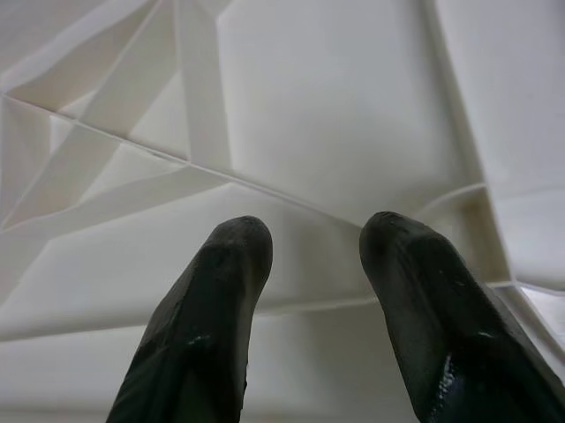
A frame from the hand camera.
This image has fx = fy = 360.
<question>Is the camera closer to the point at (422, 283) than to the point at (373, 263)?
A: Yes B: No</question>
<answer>A</answer>
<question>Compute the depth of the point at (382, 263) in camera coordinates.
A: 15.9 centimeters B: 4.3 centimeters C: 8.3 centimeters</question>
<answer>C</answer>
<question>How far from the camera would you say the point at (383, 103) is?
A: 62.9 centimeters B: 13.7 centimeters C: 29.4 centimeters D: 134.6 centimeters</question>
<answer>B</answer>
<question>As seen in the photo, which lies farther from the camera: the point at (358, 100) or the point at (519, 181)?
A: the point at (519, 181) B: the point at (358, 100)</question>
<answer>B</answer>
